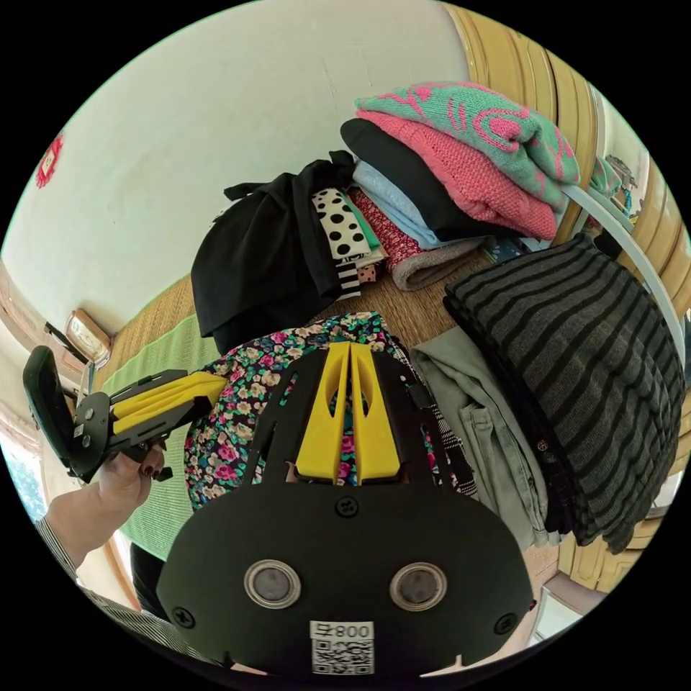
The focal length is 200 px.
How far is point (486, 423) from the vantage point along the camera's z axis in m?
0.16

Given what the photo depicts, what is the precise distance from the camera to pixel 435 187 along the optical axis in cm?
18.9

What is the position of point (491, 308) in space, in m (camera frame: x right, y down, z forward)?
(0.122, -0.037, 0.144)

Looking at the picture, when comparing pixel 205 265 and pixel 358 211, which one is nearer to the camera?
pixel 205 265

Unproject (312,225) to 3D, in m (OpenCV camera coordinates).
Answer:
(-0.048, -0.164, 0.231)

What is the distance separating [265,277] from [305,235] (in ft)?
0.25

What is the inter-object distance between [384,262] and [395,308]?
77mm

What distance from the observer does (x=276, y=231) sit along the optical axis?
0.23m

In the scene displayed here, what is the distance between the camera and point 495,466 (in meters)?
0.14

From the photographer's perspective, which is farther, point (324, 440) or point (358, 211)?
point (358, 211)

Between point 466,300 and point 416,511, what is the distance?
181 millimetres

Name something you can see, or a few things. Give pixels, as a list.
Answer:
- striped knit (576, 374)
- pants (248, 392)

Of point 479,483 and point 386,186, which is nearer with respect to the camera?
point 479,483

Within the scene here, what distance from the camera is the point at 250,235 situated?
0.699ft

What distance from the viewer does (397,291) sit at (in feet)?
1.00

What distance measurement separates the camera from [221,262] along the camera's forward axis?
0.21m

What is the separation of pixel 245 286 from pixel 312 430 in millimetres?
198

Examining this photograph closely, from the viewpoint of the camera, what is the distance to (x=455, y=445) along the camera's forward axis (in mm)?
144
